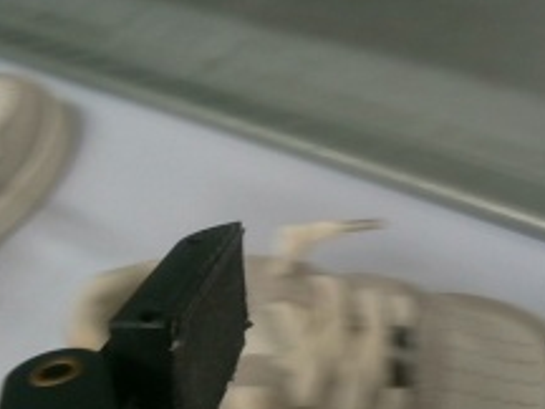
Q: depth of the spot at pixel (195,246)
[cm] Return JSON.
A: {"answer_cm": 9.4}
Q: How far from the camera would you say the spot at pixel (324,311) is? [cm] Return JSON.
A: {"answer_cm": 15.8}
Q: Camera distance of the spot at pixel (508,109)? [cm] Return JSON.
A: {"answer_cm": 25.6}
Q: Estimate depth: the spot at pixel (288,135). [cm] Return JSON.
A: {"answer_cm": 27.5}
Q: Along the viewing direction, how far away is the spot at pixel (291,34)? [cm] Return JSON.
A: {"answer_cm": 32.0}
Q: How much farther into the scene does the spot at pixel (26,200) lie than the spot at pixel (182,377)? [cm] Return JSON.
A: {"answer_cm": 22.0}
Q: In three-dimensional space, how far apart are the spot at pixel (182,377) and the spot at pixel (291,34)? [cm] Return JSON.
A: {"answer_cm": 27.6}
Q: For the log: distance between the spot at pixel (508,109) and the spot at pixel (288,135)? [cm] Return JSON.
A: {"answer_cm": 10.8}
